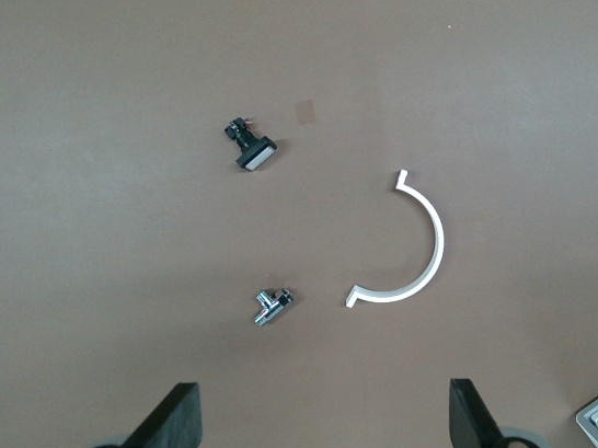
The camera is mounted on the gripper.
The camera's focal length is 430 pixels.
Tool tip moves 60 centimeters along its heading. Still short of the white curved strip afterwards?
[a] Yes
[b] No
Answer: [b]
Is the white curved strip left or right of the robot hand?
[a] right
[b] left
Answer: [a]
